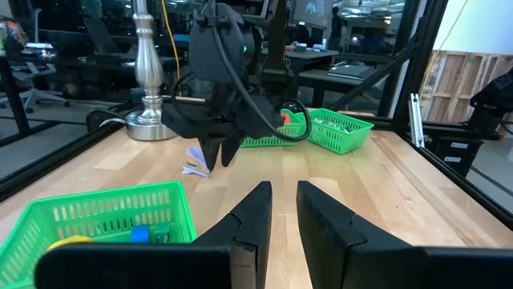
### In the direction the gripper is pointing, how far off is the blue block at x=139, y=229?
144 millimetres

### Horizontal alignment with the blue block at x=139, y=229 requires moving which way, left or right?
left

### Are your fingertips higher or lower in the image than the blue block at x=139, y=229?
higher

